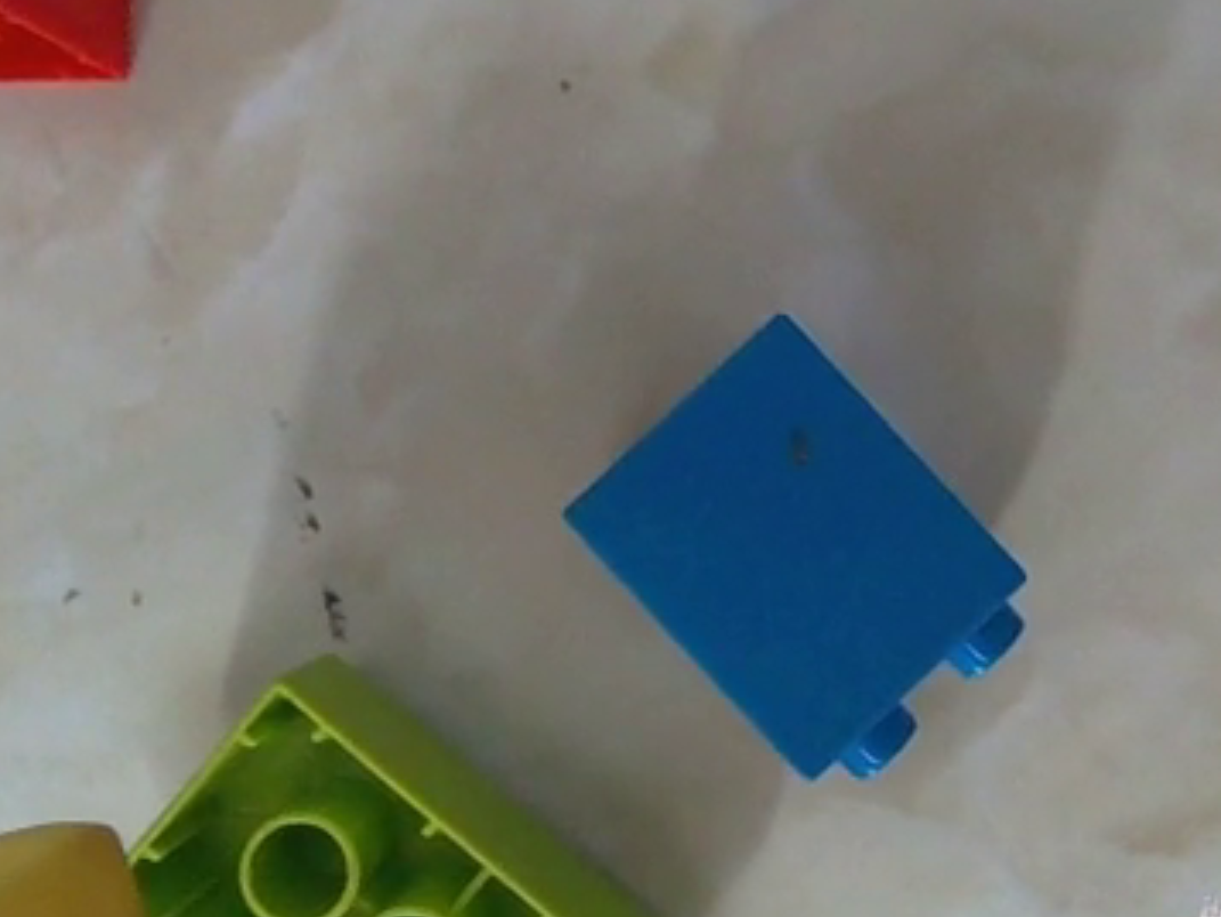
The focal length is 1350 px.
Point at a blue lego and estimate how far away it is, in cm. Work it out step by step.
Position in the image: (774, 525)
Edges: (672, 413), (919, 678)
Apparent span = √((919 − 672)² + (678 − 413)²) = 362 px
True span ≈ 3.8 cm
Depth = focal length × true span / apparent span = 1350 × 3.8 / 362 = 14.2 cm
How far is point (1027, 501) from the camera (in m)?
0.17
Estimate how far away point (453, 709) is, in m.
0.17
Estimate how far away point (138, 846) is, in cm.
14.6
